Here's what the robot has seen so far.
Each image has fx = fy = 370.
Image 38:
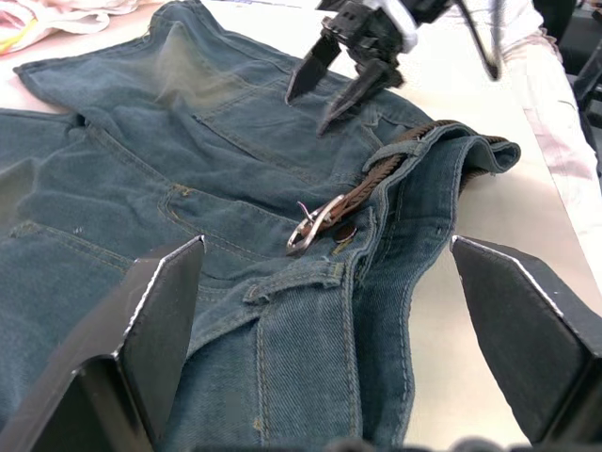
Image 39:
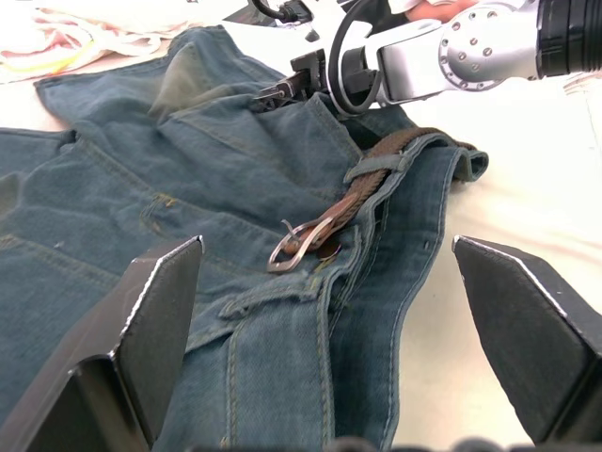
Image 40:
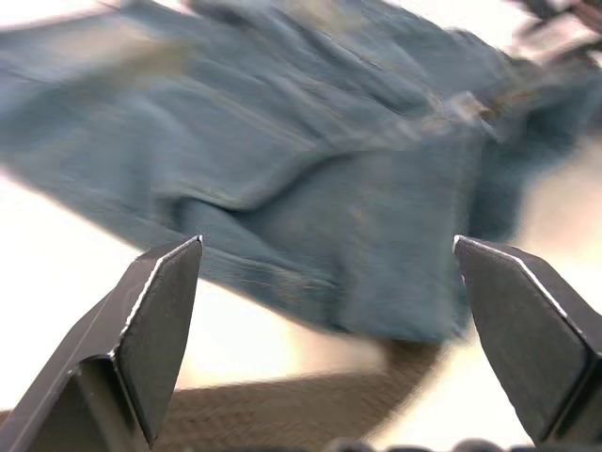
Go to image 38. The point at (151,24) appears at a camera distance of 522 mm.
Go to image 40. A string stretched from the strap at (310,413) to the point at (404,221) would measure 97 mm.
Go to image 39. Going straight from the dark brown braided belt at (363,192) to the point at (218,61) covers 345 mm.
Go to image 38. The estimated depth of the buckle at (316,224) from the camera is 231 mm.
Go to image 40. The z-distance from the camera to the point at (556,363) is 63 mm.
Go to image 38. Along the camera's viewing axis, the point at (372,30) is 287 mm out.
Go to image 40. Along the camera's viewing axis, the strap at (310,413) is 138 mm out.
